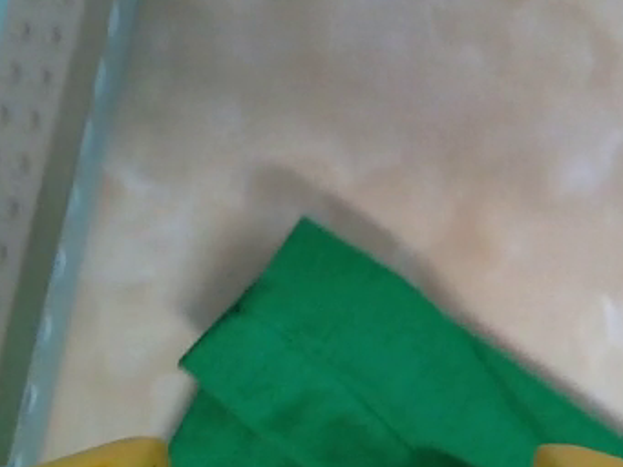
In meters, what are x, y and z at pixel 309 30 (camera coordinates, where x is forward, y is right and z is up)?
(0.192, 0.000, 0.055)

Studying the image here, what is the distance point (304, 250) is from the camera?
0.180 m

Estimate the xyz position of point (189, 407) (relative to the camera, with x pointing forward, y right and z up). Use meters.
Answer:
(0.177, -0.030, -0.042)

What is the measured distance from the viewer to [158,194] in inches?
7.27

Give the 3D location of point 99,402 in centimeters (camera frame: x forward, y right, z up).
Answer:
(17.7, -5.1, -4.1)

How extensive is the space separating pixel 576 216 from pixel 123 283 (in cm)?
11.8

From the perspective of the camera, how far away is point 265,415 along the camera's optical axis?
175 mm

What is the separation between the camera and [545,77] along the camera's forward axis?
19.3 centimetres

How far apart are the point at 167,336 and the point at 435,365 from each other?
0.219ft

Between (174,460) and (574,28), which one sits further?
(574,28)

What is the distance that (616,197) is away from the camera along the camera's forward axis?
18.9cm

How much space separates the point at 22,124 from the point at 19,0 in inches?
0.75

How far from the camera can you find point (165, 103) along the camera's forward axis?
7.40 inches

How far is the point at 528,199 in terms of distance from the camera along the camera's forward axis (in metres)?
0.188

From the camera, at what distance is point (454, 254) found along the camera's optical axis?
18.5cm

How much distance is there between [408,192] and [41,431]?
106mm

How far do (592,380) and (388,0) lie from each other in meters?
0.114

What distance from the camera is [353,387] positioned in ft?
0.574

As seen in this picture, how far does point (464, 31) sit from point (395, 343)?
0.087m
